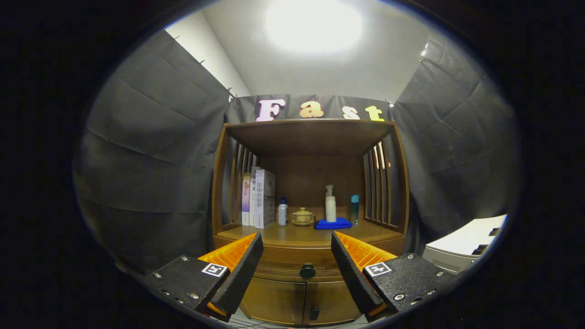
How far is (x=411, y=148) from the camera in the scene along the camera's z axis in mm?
1126

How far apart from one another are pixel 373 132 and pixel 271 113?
1.286 m

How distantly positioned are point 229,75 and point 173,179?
172.3 centimetres

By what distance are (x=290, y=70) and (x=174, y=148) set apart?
187.3cm

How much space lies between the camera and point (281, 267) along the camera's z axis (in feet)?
0.993

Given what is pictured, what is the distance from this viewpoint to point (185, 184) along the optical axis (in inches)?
30.86

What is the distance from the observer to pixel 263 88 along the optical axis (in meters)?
2.022

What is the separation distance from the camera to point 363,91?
1.845 meters

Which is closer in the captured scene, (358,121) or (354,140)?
(358,121)

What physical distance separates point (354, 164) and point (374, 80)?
1919mm

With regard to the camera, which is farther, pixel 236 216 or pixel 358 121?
pixel 236 216

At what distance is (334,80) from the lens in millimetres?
1761

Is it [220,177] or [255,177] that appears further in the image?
[255,177]

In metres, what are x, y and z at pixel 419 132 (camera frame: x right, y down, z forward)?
(1.162, -0.410, 1.009)

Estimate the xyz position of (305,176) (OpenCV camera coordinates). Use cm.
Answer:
(4.5, 3.3, 71.8)

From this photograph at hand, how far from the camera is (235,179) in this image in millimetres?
498

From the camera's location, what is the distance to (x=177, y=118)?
0.731 meters
